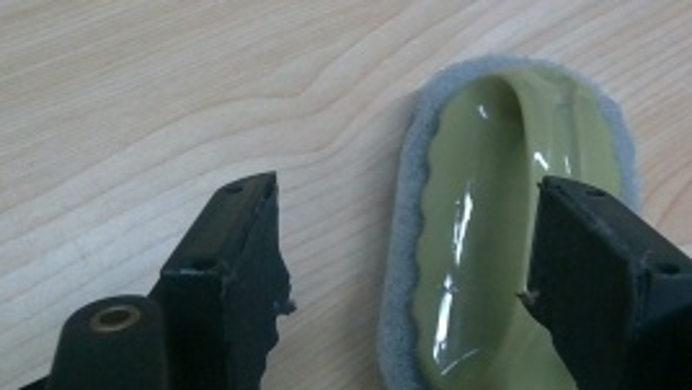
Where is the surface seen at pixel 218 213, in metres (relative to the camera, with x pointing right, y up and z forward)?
(-0.021, -0.003, 0.093)

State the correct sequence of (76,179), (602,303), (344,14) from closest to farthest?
1. (602,303)
2. (76,179)
3. (344,14)

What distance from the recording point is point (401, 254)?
0.18 meters

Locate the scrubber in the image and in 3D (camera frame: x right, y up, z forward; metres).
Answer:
[512, 267], at (0.045, -0.020, 0.150)

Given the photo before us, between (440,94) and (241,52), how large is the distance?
0.278 ft

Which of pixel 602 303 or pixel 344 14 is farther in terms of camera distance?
pixel 344 14

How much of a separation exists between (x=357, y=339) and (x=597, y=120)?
0.330ft

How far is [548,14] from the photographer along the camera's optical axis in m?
0.24

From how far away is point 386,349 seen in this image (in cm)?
16.5

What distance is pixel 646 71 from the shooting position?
0.23 m

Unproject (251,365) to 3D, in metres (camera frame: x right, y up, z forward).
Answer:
(-0.014, -0.026, 0.086)

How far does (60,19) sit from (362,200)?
0.484 ft

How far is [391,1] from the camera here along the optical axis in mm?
240

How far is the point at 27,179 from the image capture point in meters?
0.20

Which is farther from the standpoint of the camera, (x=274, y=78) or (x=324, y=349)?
(x=274, y=78)

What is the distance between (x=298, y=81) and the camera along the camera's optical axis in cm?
22.4

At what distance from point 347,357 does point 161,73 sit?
132mm

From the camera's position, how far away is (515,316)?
0.15m
